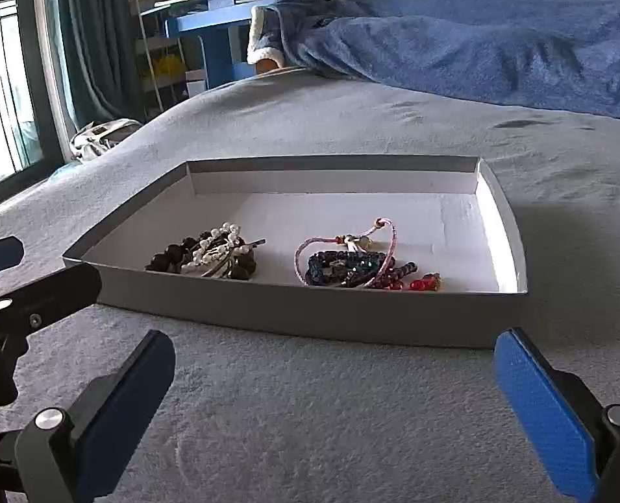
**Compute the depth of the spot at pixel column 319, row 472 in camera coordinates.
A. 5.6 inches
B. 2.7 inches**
A. 5.6 inches

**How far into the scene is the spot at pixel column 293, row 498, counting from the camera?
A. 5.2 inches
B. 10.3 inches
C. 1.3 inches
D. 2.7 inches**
A. 5.2 inches

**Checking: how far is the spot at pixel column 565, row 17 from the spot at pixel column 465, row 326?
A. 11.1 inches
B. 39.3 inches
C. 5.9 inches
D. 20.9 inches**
B. 39.3 inches

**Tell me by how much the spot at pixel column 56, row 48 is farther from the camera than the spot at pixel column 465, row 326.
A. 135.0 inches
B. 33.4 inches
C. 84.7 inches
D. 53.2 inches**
D. 53.2 inches

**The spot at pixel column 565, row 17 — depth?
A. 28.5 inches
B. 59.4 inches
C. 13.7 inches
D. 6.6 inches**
A. 28.5 inches

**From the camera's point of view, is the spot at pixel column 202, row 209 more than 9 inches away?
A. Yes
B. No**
A. Yes

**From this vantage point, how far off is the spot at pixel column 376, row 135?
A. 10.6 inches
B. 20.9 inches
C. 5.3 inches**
B. 20.9 inches

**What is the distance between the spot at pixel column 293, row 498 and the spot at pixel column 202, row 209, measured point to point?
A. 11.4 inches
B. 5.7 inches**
A. 11.4 inches

